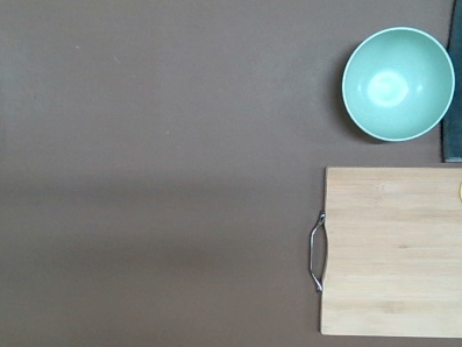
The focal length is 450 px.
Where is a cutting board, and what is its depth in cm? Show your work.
Position in the image: (413, 266)
Edge pixels: (445, 337), (449, 167)
Size in the image = sqrt((449 - 445)^2 + (337 - 167)^2) = 170 px
Physical size ≈ 23.9 cm
Distance = focal length * physical size / size in the image = 450 * 23.9 / 170 = 63.3 cm
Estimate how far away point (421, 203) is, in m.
0.601
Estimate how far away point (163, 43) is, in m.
0.589
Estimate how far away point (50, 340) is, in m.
0.665
